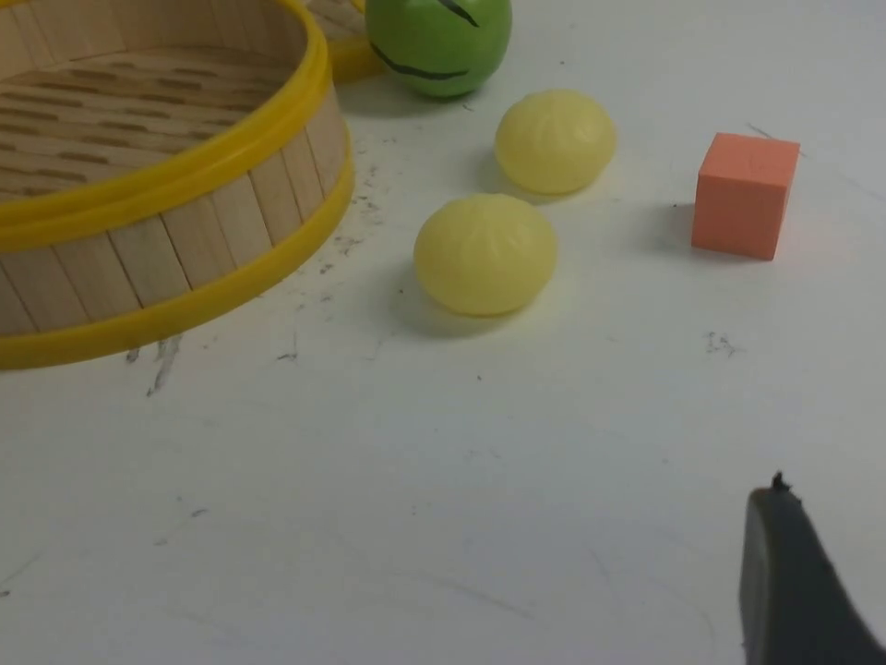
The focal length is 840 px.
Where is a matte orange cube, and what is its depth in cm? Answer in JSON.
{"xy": [746, 196], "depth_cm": 32.6}
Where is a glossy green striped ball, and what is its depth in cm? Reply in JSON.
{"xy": [438, 41], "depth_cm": 41.0}
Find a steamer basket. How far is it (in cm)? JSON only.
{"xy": [161, 241], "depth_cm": 30.0}
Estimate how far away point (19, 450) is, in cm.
28.4
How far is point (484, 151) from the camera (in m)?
0.414
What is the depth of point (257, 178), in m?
0.315
